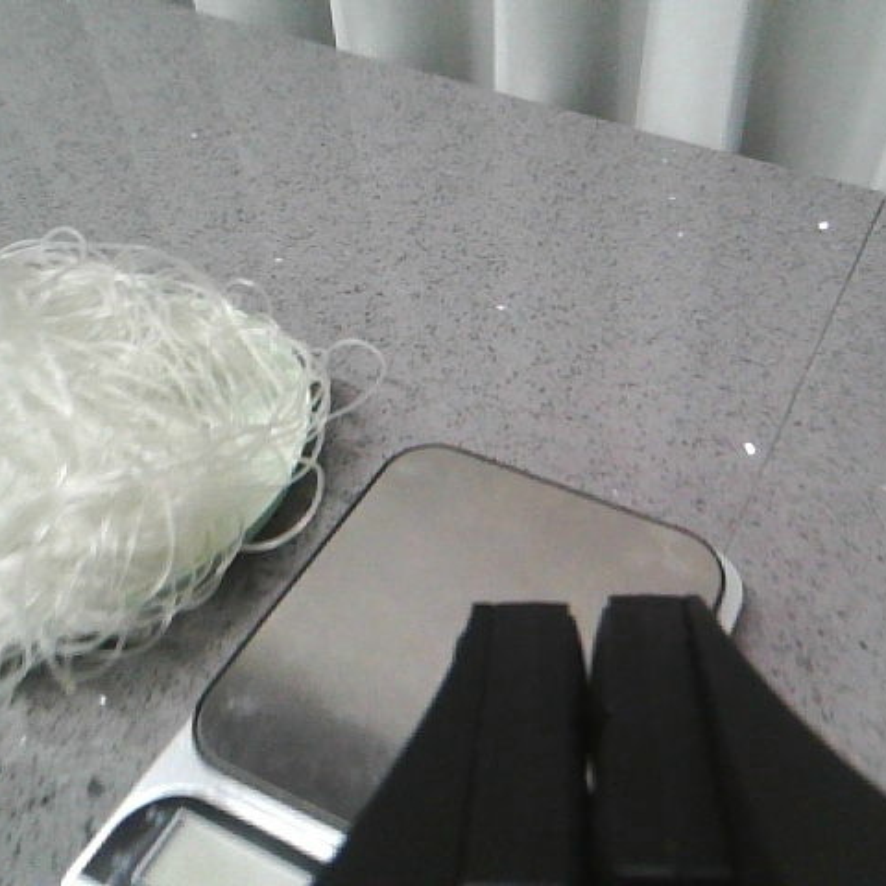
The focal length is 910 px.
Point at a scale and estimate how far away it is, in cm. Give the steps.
Pixel: (250, 798)
Edge pixels: (113, 814), (621, 508)
Size in pixels = √((621 − 113)² + (814 − 508)²) = 593 px
Physical size ≈ 18.8 cm
Depth = focal length × physical size / size in pixels = 910 × 18.8 / 593 = 28.8 cm
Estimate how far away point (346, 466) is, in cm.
39.4
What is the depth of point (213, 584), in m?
0.328
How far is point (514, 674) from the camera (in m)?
0.093
